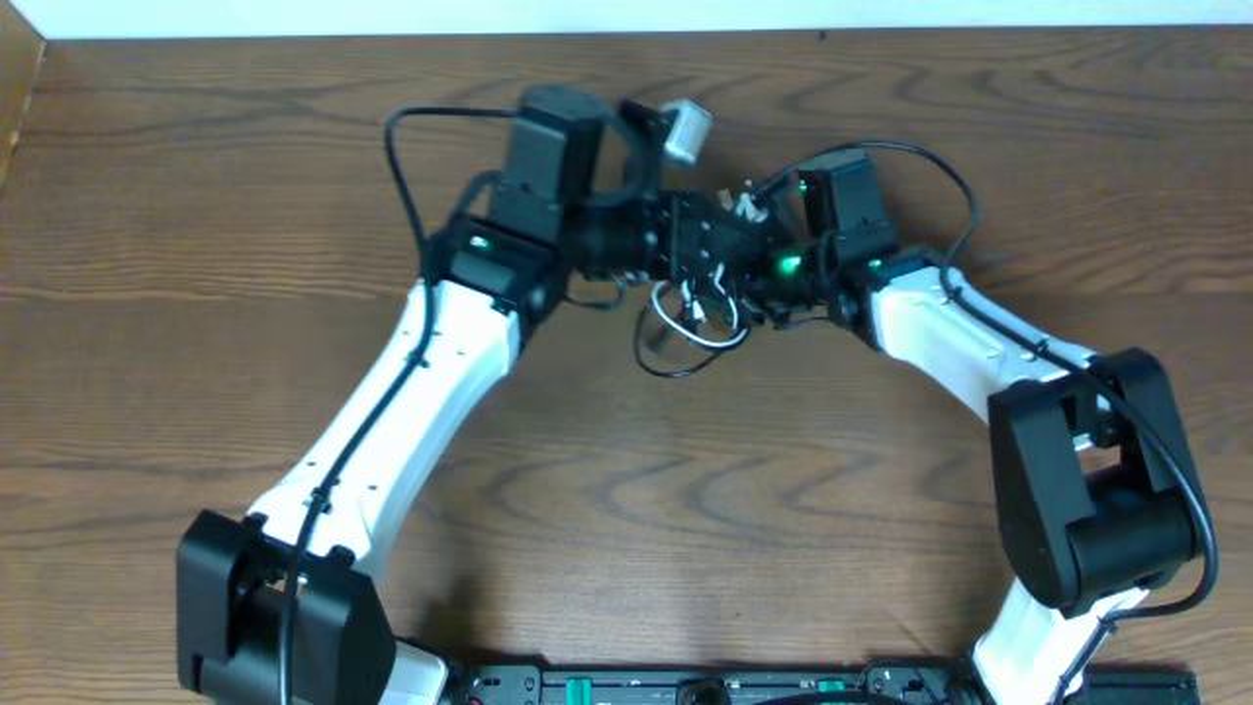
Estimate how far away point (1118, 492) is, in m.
0.49
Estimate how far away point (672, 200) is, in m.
0.62
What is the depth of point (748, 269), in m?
0.79
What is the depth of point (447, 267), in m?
0.53
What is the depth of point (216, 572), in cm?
41.5
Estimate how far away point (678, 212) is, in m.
0.61
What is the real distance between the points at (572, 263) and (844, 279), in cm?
23.8
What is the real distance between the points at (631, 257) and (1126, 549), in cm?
35.1
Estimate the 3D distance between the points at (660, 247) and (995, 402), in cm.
25.3
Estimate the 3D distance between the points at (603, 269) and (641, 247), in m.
0.03
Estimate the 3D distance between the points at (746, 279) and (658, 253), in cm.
16.9
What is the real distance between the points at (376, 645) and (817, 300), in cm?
48.7
